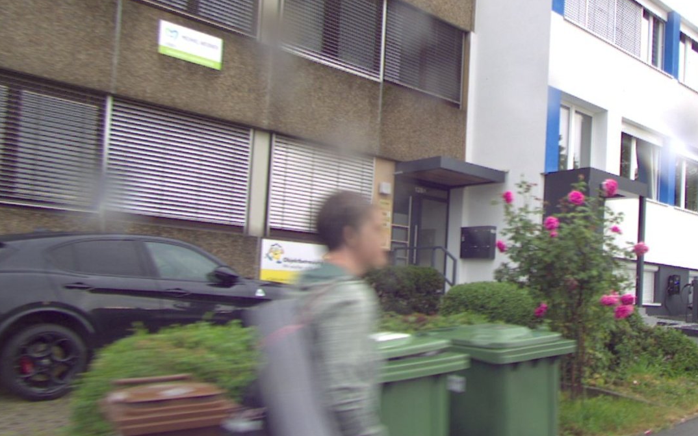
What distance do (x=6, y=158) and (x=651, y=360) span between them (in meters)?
8.88

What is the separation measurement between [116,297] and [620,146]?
11.5m

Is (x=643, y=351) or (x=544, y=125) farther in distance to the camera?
(x=544, y=125)

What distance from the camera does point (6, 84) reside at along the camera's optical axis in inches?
374

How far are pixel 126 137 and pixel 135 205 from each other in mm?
987

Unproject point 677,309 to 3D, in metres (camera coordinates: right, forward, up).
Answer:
(8.55, 15.84, -2.28)

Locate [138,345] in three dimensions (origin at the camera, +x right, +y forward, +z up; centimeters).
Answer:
(-221, 711, -132)

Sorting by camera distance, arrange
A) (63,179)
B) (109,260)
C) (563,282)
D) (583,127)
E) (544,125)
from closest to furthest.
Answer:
(563,282), (109,260), (63,179), (544,125), (583,127)

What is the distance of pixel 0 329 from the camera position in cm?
666

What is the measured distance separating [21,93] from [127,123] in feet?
4.53

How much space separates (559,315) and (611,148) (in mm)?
9377

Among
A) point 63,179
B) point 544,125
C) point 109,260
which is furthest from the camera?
point 544,125

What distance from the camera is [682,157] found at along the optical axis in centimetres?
1686

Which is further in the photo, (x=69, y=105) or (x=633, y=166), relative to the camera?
(x=633, y=166)

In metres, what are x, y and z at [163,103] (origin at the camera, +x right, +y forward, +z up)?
(-2.82, 10.52, 1.68)

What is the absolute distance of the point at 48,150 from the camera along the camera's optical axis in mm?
9748

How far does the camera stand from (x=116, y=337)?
6984mm

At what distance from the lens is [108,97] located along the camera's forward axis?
33.6 ft

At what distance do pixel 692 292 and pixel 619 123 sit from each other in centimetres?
437

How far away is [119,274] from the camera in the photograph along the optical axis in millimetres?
7121

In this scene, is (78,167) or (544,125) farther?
(544,125)

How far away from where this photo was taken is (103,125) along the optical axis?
10177 mm

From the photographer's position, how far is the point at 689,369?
722 centimetres
